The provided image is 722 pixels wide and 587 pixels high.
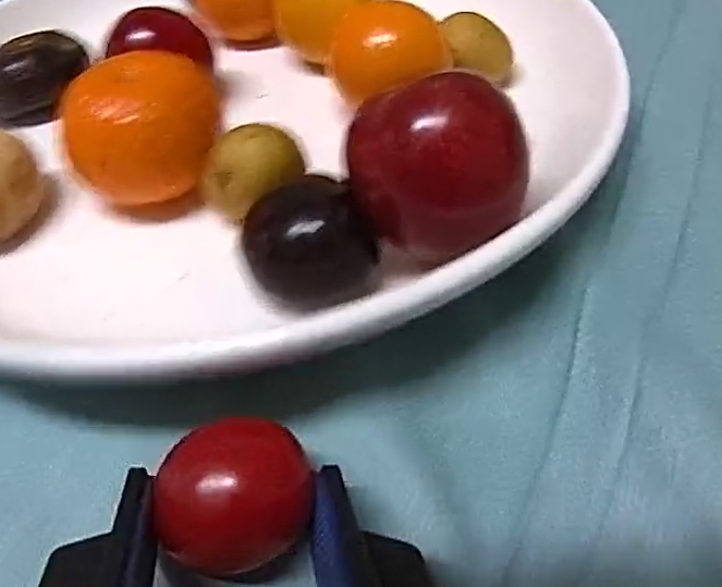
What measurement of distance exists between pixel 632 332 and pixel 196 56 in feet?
0.500

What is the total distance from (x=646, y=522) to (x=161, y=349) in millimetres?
98

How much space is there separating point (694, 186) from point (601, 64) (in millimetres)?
44

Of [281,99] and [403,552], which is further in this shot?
[281,99]

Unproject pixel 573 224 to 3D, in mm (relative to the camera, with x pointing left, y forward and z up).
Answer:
(-56, 169, 18)

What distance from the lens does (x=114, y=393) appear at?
0.148 metres

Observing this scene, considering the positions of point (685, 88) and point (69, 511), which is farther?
point (685, 88)

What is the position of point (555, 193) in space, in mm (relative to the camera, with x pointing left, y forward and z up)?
(-42, 138, 21)

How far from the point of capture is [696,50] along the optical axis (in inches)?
8.22

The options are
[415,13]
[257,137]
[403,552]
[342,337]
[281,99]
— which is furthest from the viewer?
[281,99]

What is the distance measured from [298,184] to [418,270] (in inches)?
1.28

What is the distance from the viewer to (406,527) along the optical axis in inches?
4.88

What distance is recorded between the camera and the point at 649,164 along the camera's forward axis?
0.177 metres

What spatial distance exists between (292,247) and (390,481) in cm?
5.2

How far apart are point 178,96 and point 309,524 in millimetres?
112

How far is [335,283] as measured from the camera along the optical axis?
142mm

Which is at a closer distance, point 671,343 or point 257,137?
point 671,343

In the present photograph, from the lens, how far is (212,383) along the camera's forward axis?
0.149 metres

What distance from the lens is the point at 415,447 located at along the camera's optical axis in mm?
136

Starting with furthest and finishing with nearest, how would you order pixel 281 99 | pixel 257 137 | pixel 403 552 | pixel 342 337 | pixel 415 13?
pixel 281 99, pixel 415 13, pixel 257 137, pixel 342 337, pixel 403 552

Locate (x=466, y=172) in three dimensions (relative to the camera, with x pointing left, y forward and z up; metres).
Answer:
(-0.021, 0.131, 0.024)

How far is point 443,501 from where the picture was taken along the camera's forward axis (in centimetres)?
12.7

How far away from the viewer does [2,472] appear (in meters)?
0.135
